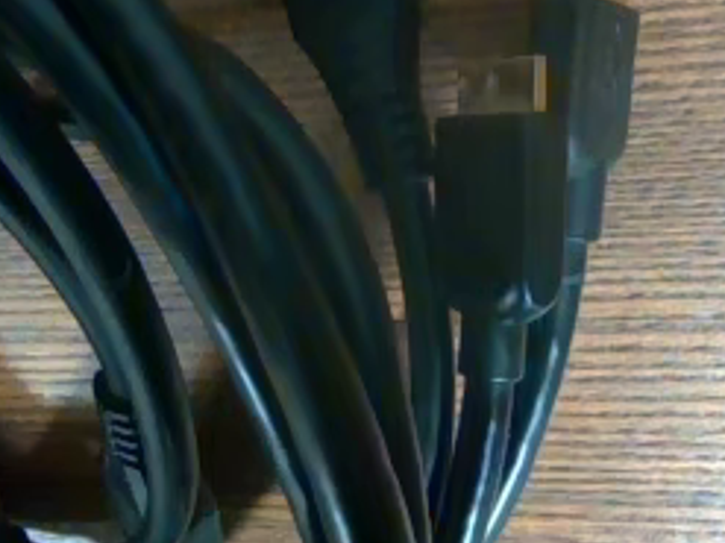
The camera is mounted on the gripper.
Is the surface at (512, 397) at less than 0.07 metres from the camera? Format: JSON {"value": false}
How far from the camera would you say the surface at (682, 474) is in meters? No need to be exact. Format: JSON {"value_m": 0.13}
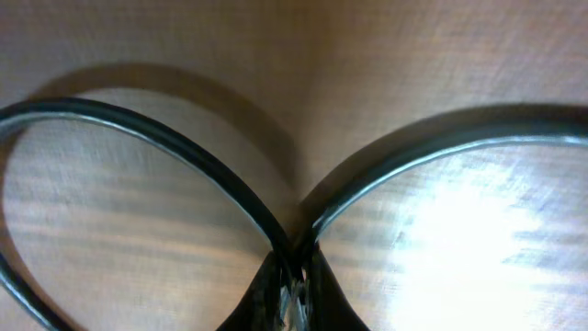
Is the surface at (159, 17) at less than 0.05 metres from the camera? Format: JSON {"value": false}
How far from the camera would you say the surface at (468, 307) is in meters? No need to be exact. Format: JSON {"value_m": 0.10}
